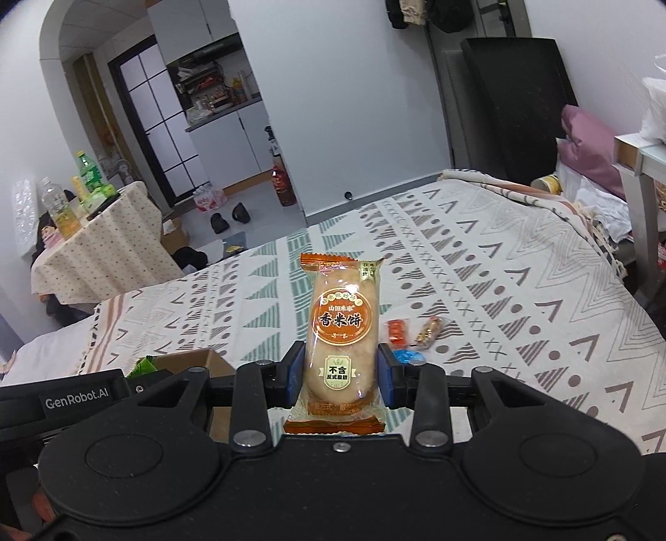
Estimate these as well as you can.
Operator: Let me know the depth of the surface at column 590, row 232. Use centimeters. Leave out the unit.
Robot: 41.2
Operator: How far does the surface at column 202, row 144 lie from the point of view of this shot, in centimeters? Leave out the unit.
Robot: 243.2
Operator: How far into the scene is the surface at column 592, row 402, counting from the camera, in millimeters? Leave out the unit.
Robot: 239
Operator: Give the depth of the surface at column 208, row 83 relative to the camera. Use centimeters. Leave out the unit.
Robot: 243.6
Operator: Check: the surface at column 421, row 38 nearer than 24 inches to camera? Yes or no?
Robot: no
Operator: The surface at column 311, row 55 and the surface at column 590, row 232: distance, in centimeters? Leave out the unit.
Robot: 142.5
